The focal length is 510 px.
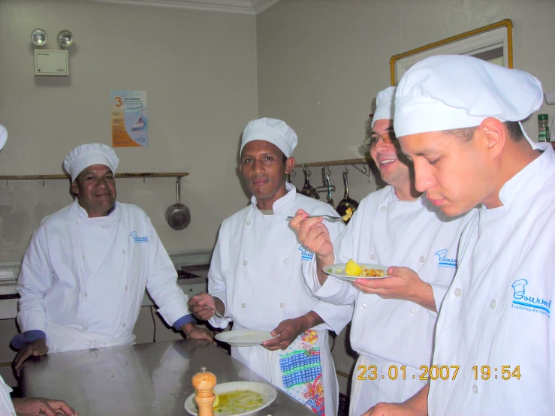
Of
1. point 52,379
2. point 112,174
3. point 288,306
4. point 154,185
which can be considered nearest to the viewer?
point 52,379

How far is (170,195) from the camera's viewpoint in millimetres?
4055

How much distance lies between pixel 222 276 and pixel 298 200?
495mm

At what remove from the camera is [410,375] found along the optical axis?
1.58 meters

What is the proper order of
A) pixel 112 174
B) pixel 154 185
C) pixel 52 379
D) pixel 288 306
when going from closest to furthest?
pixel 52 379
pixel 288 306
pixel 112 174
pixel 154 185

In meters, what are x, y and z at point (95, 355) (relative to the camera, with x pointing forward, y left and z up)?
(2.09, 0.74, -0.60)

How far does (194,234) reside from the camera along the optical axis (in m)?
4.15

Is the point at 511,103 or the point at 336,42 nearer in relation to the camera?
the point at 511,103

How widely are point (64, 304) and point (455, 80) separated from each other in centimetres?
203

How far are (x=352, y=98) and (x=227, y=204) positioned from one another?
152 cm

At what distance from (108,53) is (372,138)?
9.03 feet

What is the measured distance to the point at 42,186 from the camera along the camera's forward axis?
12.2 feet

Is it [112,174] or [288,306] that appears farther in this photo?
[112,174]

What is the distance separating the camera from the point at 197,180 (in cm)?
415

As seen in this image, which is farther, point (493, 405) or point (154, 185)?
point (154, 185)

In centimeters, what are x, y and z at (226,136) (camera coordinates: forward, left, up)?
(424, 42, 59)

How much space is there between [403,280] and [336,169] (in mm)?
2054

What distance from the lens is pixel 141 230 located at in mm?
2648

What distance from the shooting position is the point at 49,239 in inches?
98.3

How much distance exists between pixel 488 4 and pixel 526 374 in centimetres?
186

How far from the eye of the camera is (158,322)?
3975 mm

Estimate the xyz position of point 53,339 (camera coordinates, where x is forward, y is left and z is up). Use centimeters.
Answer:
(234, 102, -60)

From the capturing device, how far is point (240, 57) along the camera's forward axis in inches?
169
